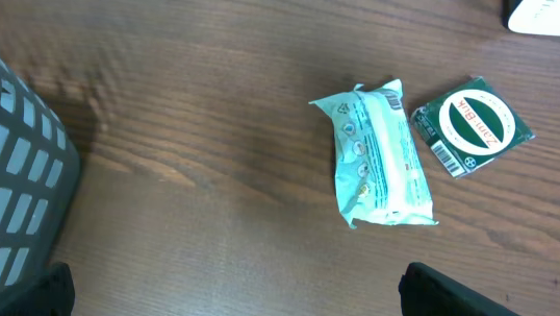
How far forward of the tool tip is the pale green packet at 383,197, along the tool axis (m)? 0.140
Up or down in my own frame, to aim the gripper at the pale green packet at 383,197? down
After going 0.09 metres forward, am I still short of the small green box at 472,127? yes
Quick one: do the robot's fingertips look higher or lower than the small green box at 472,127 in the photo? lower
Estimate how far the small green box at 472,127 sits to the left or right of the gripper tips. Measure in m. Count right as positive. +0.188
